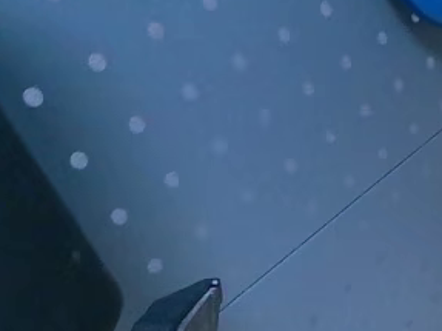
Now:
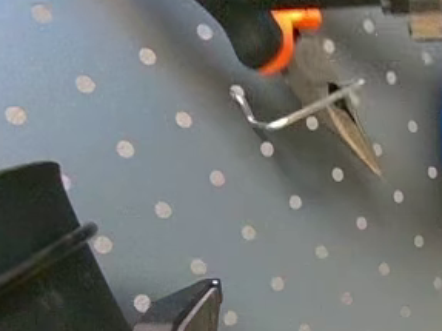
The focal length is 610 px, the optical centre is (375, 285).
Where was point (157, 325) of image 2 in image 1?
on the gripper
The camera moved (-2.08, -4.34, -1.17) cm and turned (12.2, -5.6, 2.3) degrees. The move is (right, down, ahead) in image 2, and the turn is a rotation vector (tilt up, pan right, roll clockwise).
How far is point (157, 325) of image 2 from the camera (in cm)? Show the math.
In image 1: it moves with the camera, so can't triangulate
Estimated depth ~ 10.0 cm
